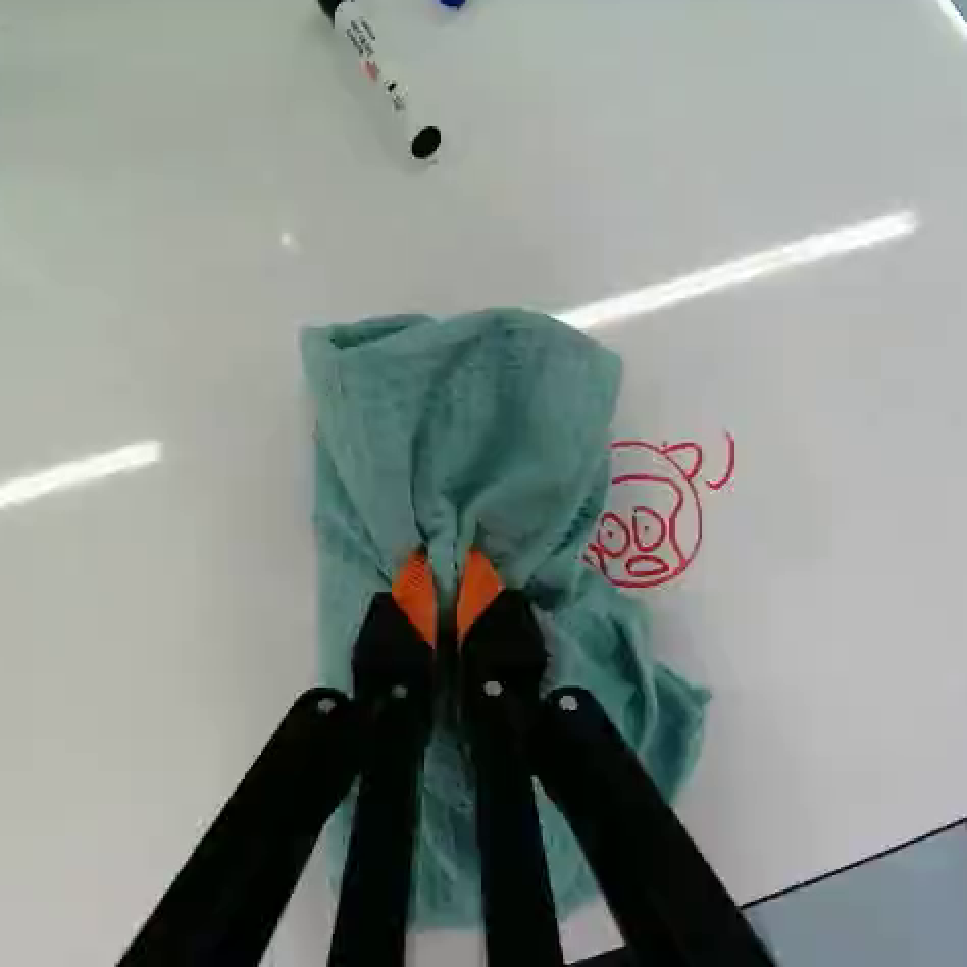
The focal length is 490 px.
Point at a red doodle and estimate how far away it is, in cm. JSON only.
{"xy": [649, 535], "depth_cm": 21.3}
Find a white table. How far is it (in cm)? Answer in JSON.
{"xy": [874, 600], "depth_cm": 20.4}
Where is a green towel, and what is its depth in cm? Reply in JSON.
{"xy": [466, 415], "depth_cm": 15.8}
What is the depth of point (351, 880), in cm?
8.6
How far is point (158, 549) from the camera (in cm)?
22.2
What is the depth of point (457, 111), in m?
0.248
